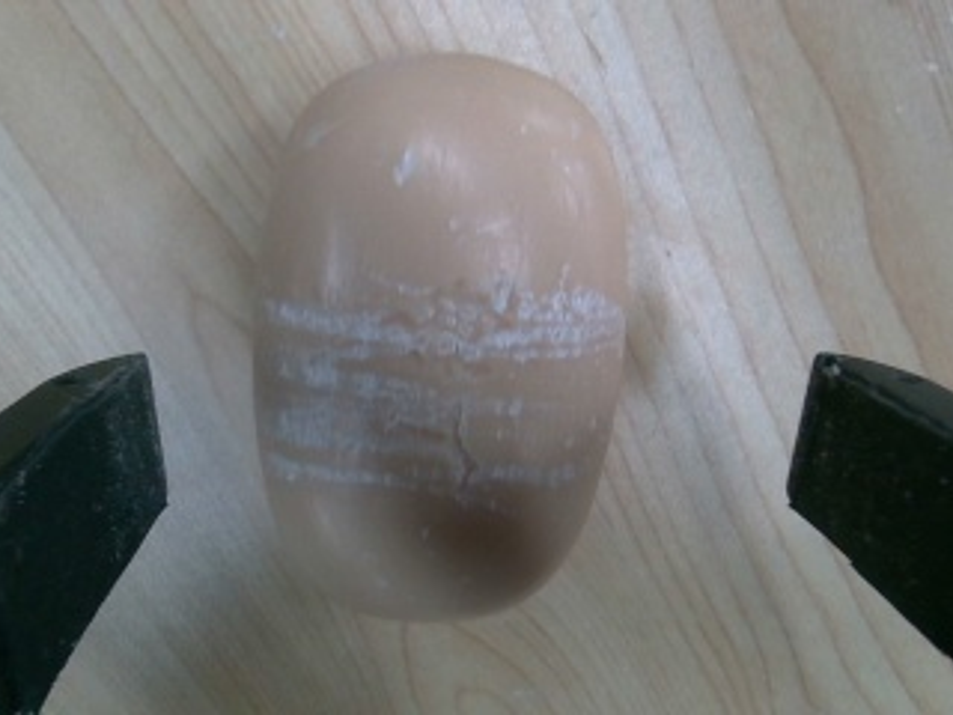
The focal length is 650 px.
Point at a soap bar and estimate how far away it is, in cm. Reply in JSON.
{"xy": [439, 358], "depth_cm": 9.1}
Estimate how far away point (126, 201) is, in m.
0.110
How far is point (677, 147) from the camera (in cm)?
11.1
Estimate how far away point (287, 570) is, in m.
0.128
